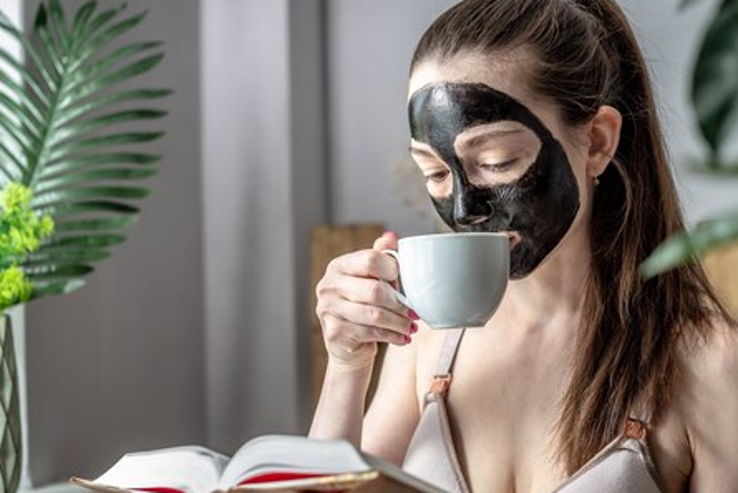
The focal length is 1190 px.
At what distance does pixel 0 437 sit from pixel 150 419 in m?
0.72

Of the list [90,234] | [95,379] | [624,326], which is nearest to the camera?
[624,326]

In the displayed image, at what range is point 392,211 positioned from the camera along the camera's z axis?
260 cm

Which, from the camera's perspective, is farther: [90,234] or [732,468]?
[90,234]

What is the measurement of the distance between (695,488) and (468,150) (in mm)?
419

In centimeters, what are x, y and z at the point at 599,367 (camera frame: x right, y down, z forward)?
(25, 13, 129)

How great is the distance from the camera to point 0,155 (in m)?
1.57

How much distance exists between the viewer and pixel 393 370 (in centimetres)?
144

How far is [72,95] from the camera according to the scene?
1.61m

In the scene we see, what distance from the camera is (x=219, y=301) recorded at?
7.92 feet

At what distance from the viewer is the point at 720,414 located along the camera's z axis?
47.9 inches

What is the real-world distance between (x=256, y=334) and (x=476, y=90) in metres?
1.27

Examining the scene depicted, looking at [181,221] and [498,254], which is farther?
[181,221]

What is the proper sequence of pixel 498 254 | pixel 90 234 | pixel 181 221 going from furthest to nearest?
pixel 181 221 > pixel 90 234 > pixel 498 254

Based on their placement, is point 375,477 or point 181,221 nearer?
point 375,477

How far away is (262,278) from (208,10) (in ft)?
1.80

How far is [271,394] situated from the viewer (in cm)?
240

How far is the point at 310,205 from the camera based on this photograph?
2.51m

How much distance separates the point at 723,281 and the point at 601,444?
1139 mm

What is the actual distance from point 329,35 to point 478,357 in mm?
1395

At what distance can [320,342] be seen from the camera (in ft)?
7.76

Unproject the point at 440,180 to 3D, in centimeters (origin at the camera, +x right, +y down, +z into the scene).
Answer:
(7, -7, 124)

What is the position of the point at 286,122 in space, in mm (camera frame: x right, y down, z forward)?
(-164, -246, 2378)
